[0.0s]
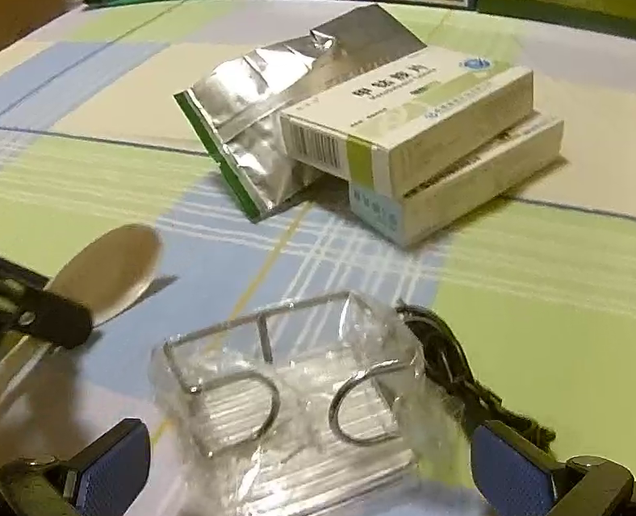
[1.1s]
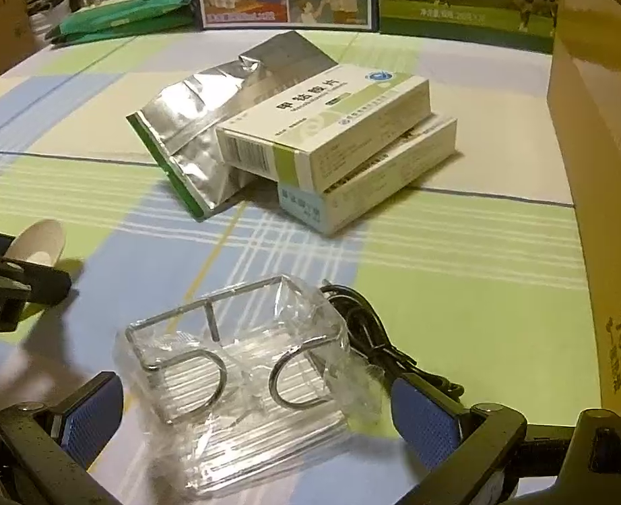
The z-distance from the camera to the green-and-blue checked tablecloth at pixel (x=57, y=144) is 14.7 inches.
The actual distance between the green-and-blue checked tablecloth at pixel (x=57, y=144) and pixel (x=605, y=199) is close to 15.5 inches.
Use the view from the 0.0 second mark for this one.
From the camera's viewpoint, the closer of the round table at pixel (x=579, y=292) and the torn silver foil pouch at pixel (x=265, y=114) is the round table.
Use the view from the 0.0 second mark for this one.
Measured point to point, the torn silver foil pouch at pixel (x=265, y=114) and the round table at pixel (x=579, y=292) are 6.9 inches apart.
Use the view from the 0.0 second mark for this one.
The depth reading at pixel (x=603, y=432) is 7.4 inches.
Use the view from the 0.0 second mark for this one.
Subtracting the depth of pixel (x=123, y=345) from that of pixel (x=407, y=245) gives 1.6 inches.
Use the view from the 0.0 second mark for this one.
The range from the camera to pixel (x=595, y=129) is 14.1 inches.
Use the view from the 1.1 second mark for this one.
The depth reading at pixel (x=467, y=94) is 16.3 inches.
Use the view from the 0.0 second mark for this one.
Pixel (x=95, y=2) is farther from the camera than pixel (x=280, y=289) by 14.7 inches.
